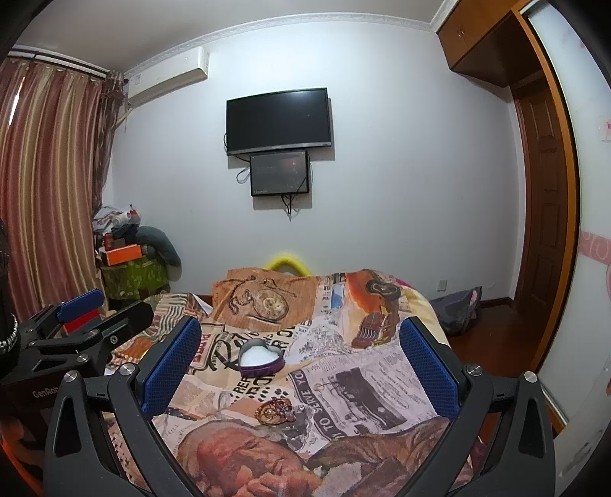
### From this vantage point, how far off is the point at 195,381?
(a) 184 cm
(b) 19 cm
(c) 41 cm
(d) 86 cm
(c) 41 cm

### From this vantage point, how far off is the point at 493,253?
(a) 78 cm
(b) 147 cm
(b) 147 cm

### From this vantage point, how far off is the point at 478,171?
(a) 280 cm
(b) 135 cm
(c) 66 cm
(b) 135 cm

